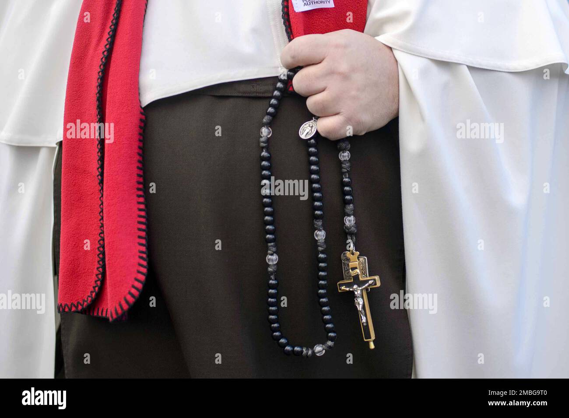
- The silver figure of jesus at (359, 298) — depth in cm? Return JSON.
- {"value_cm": 52.1}
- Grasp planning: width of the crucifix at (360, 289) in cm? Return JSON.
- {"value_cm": 3.8}
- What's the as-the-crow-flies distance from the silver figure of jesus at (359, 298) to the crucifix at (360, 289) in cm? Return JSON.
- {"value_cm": 0.8}
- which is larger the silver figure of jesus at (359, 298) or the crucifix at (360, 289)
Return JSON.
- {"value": "crucifix"}
